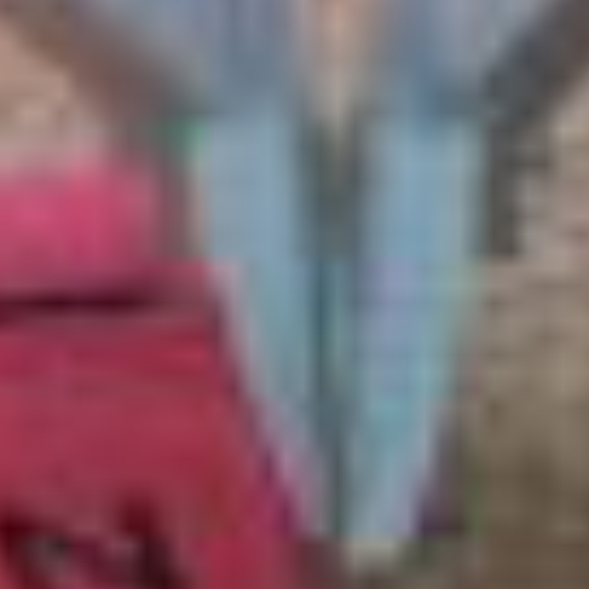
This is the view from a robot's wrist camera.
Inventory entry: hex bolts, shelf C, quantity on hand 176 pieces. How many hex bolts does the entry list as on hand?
176 pieces
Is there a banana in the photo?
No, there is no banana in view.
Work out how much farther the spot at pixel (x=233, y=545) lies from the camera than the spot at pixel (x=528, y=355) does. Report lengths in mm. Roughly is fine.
Depth-wise, the spot at pixel (x=233, y=545) exceeds the spot at pixel (x=528, y=355) by 52mm.
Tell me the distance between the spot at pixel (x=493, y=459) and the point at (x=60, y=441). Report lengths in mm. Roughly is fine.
The distance separating the spot at pixel (x=493, y=459) and the point at (x=60, y=441) is roughly 66mm.
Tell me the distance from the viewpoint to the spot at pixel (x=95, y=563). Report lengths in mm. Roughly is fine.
The estimated depth of the spot at pixel (x=95, y=563) from the camera is 259mm.
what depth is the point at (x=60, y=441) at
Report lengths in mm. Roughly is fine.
Relative to the camera, the point at (x=60, y=441) sits at a depth of 238mm.
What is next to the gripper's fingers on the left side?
A red or pink object with black markings is next to them.
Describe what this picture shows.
A blurry close-up looks down past a gripper with pale blue fingers, with a red or pink object with black markings on the left and a mottled brown surface below.
